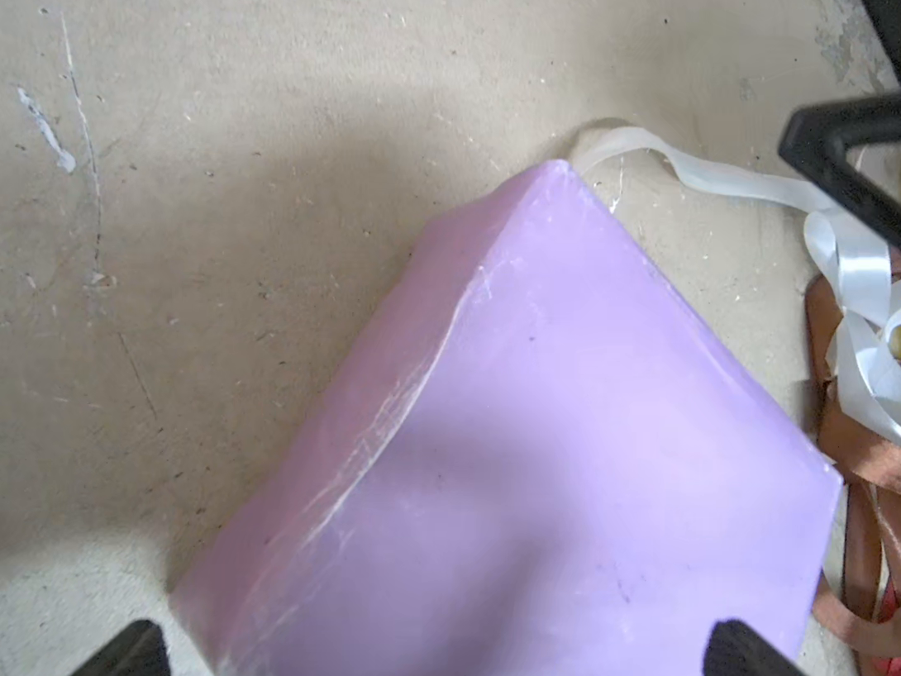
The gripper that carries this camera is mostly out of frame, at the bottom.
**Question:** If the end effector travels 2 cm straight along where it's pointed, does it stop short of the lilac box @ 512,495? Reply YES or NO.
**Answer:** YES

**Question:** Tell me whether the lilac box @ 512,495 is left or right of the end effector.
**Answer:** right

